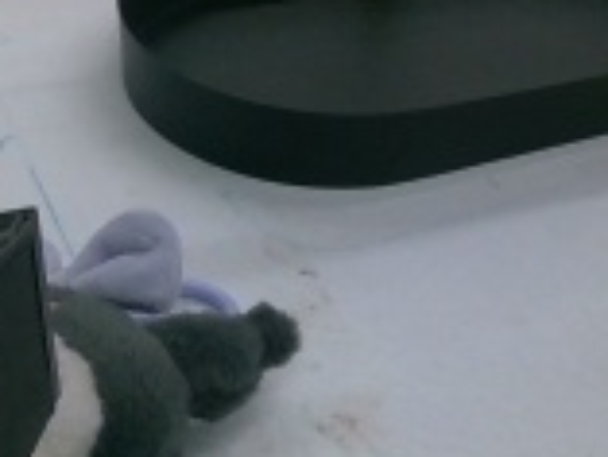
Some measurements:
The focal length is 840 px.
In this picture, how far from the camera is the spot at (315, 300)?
24.7 cm.
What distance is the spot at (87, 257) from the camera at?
18.9 cm.
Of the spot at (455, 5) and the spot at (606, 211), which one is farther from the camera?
The spot at (455, 5).
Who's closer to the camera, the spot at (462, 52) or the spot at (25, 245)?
The spot at (25, 245).
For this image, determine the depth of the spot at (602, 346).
24.2 cm.
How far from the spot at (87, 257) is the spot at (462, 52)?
23.2 cm.
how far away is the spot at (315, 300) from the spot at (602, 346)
8.5 cm.
